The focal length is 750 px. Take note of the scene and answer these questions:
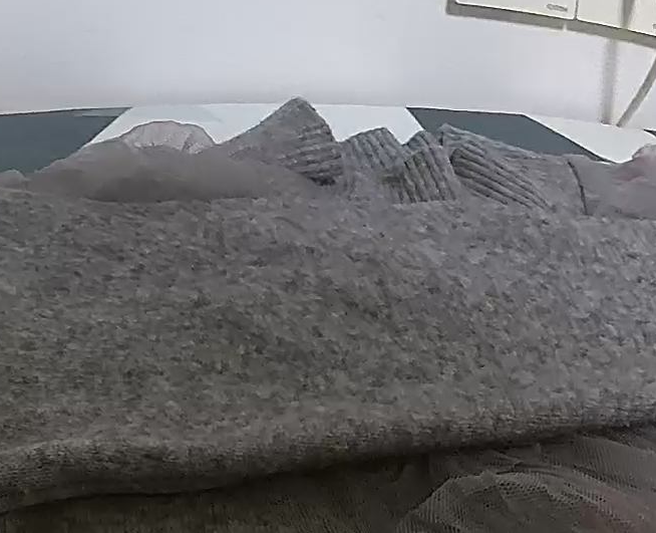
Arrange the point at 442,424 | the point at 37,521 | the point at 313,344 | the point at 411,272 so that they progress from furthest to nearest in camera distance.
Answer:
the point at 411,272
the point at 313,344
the point at 442,424
the point at 37,521

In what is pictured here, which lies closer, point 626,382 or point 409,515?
point 409,515

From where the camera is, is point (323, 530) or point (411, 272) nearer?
point (323, 530)

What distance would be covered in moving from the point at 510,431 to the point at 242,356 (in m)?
0.07

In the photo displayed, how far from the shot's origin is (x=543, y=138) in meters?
0.42

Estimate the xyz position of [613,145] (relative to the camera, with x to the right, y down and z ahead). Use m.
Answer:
(0.180, -0.077, 0.438)

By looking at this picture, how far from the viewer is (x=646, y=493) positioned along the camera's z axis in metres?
0.17

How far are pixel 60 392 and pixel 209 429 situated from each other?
0.125ft

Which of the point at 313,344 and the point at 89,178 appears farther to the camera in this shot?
the point at 89,178

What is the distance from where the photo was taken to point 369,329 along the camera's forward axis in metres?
0.20

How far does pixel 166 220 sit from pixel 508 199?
5.83 inches

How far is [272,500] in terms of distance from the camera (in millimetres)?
159

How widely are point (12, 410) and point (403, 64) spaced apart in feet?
1.09

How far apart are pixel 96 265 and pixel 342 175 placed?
0.13 m

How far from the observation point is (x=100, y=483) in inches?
5.96

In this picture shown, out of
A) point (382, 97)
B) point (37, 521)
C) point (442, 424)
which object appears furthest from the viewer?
point (382, 97)

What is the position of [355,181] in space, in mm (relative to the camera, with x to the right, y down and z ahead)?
(12, -35, 311)

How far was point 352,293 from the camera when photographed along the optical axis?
0.21 m

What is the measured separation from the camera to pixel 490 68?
44.7 centimetres

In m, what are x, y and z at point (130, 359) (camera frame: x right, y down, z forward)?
(-0.049, 0.023, 0.182)

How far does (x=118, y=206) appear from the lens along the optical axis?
9.90 inches

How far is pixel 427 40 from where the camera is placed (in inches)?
16.87

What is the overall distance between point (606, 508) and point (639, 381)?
5.5cm
